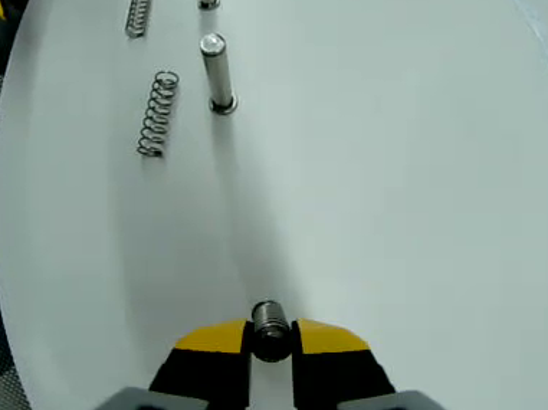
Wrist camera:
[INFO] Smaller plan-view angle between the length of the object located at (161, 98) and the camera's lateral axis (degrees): 85
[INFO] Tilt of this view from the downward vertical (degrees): 10
